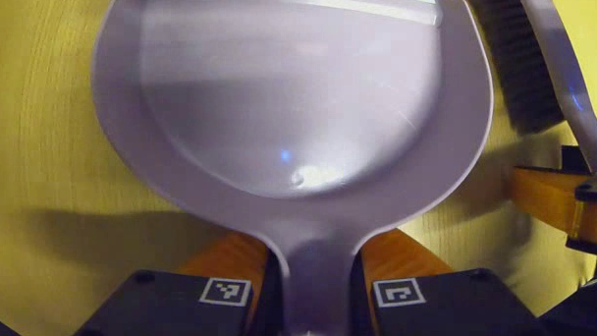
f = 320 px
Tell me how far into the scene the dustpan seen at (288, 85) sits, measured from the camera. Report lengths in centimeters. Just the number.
10.7
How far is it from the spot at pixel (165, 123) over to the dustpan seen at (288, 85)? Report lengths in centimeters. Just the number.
4.6
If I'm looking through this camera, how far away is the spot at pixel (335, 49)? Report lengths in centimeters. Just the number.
10.6
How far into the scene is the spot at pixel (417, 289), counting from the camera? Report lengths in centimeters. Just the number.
7.6
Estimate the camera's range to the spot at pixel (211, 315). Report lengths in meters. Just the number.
0.069
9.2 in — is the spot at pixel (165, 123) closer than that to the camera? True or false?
True
